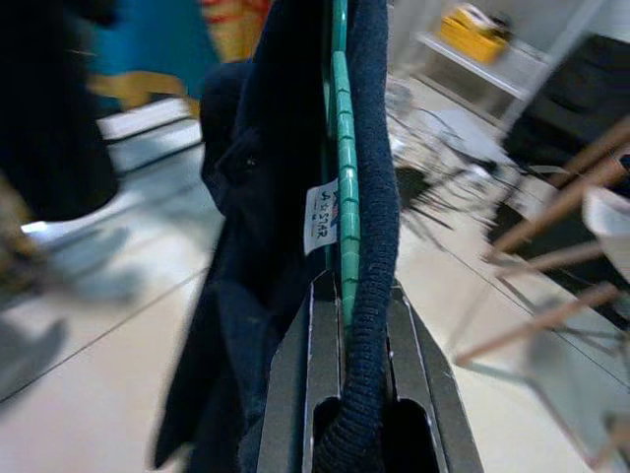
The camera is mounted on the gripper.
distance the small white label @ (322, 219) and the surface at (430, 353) 5.5 cm
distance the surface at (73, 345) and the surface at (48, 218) 26.9 cm
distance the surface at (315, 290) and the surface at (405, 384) 2.6 cm
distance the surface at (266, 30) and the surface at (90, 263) 96.1 cm
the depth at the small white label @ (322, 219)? 11.6 cm
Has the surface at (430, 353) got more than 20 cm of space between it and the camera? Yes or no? No
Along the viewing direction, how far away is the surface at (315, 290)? 8.1 cm
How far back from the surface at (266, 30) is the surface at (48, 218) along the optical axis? 69.1 cm
